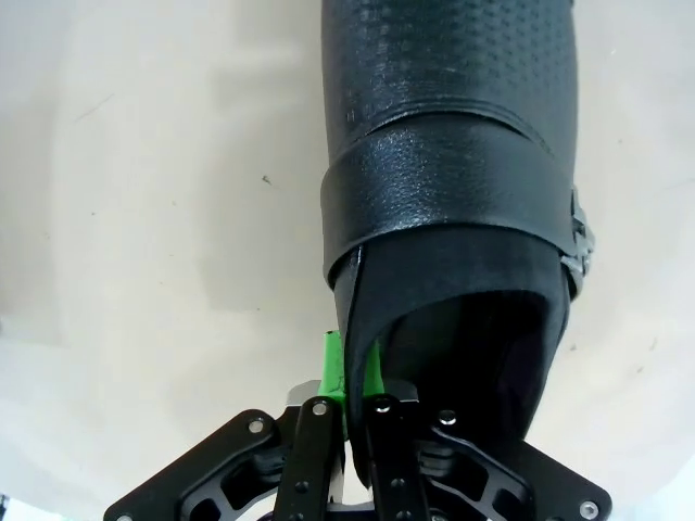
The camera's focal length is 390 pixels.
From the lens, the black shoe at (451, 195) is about 3.5in away.
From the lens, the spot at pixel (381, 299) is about 3.7in away.
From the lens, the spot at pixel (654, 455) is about 11.6in away.
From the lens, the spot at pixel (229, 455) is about 3.5in away.
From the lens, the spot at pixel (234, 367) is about 8.2in away.
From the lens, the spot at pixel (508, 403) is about 4.5in away.
